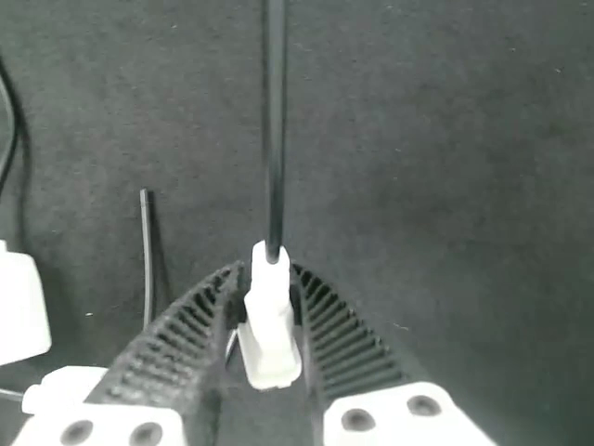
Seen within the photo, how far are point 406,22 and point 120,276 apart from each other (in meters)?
0.188

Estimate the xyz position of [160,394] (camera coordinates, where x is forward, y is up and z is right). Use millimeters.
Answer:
(80, -33, -25)

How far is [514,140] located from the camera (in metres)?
0.202

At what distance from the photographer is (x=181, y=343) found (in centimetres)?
9.3

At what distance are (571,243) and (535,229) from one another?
0.057ft

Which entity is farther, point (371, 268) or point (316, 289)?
point (371, 268)

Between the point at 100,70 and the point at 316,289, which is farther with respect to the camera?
the point at 100,70

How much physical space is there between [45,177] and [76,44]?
0.071m

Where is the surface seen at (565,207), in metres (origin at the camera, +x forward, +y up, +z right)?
(0.197, 0.004, 0.127)

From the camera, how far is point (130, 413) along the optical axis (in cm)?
7.4

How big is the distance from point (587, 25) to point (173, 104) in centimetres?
20.8

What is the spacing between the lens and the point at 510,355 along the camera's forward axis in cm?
19.2

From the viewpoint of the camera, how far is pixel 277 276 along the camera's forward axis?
0.118m

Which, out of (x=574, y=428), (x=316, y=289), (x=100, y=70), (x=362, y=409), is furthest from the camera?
(x=100, y=70)

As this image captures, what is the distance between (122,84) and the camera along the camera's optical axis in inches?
8.46

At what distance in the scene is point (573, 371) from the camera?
19.0 centimetres

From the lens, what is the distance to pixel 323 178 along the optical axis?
8.05 inches

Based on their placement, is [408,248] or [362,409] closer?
[362,409]

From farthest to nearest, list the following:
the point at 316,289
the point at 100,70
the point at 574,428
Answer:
1. the point at 100,70
2. the point at 574,428
3. the point at 316,289

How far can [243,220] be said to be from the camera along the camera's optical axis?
0.204m

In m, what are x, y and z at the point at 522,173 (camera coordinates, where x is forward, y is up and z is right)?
(0.200, 0.021, 0.109)

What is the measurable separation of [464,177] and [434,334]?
0.246 ft

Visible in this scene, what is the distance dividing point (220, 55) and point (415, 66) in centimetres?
9.7
